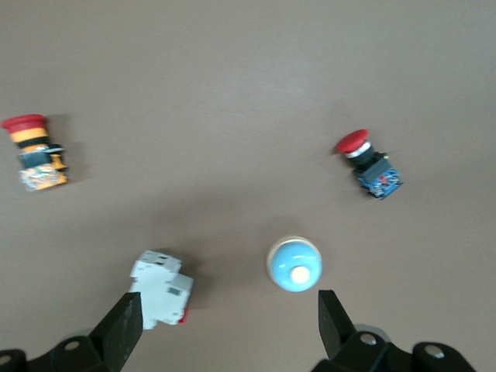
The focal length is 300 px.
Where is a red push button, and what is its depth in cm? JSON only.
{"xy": [367, 163], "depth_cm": 33.6}
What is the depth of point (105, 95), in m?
0.332
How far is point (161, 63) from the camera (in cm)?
33.1
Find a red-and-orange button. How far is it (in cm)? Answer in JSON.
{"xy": [36, 160], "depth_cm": 31.1}
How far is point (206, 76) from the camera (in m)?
0.336
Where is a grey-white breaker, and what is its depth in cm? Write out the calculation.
Pixel: (161, 288)
Opposite edges: (147, 329), (168, 255)
Size in the image = √((168 − 147)² + (329 − 255)²) = 77 px
Actual size ≈ 8.4 cm
Distance = focal length × actual size / size in the image = 300 × 8.4 / 77 = 32.7 cm
